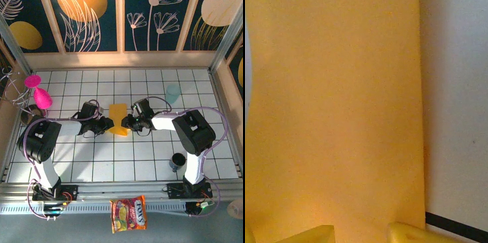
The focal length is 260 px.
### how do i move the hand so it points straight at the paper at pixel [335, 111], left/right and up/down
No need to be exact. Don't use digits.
one centimetre left, four centimetres up

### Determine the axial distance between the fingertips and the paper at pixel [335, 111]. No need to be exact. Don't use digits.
three centimetres

